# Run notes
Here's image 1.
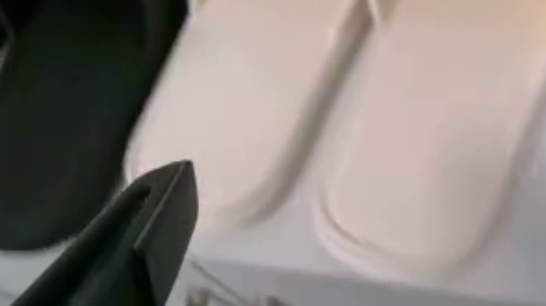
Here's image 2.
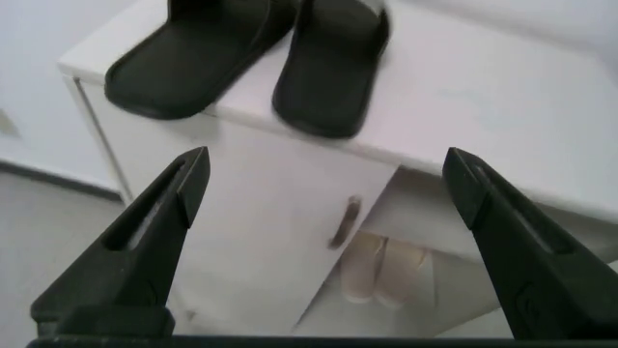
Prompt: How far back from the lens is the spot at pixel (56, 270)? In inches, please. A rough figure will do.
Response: 28 in

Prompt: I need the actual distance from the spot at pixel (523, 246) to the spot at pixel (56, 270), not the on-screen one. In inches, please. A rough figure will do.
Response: 36 in

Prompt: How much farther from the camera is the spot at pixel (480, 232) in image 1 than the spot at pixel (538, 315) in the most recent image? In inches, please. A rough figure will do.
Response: 7 in

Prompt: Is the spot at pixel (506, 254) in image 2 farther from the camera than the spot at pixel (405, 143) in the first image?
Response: no

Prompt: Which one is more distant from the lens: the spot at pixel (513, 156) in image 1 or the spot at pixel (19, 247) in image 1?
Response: the spot at pixel (19, 247) in image 1

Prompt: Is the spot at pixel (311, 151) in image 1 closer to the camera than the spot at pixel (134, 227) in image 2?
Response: no

